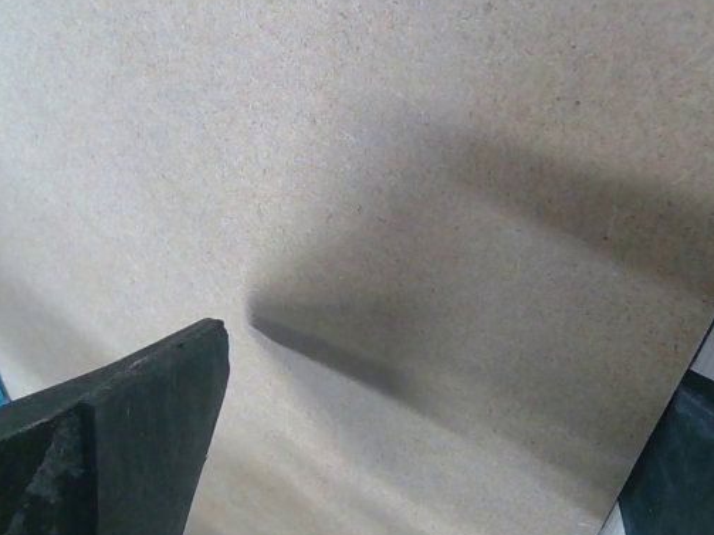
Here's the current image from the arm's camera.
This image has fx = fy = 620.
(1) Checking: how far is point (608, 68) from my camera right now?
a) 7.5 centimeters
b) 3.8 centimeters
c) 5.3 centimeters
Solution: a) 7.5 centimeters
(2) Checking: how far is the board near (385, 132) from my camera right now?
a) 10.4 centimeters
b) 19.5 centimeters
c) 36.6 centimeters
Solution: a) 10.4 centimeters
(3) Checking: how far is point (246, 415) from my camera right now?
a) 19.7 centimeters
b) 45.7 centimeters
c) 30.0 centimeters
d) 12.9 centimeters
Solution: a) 19.7 centimeters
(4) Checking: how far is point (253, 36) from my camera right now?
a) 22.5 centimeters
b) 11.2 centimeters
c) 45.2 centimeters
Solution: b) 11.2 centimeters
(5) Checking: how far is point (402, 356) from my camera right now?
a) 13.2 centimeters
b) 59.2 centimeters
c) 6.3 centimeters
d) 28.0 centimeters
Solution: a) 13.2 centimeters
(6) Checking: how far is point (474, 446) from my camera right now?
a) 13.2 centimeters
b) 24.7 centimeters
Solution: a) 13.2 centimeters
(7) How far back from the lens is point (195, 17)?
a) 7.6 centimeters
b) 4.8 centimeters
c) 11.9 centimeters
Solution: c) 11.9 centimeters
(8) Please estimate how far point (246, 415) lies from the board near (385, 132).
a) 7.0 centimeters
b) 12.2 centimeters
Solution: b) 12.2 centimeters
